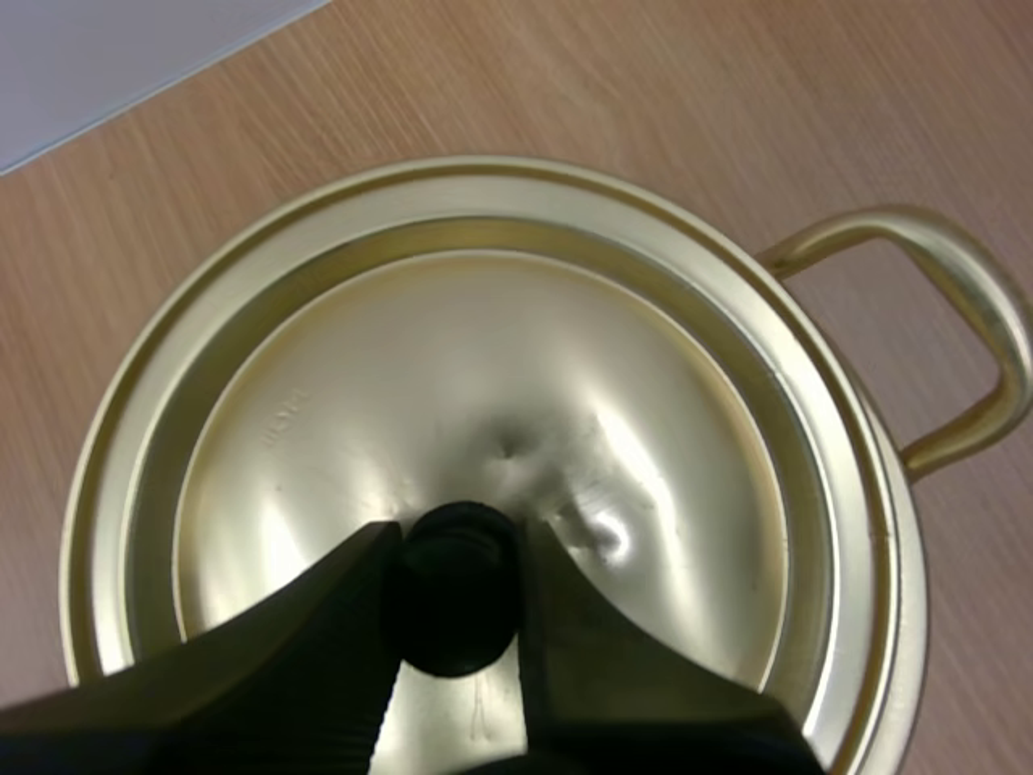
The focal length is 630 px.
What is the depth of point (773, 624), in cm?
13.3
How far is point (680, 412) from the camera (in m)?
0.138
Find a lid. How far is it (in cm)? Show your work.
Location: (522, 338)
Edge pixels: (109, 396), (869, 483)
Apparent size = sqrt((869 - 109)^2 + (483 - 396)^2) = 765 px
Physical size ≈ 16.4 cm
Distance = focal length * physical size / apparent size = 630 * 16.4 / 765 = 13.5 cm
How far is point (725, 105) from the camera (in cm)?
20.7
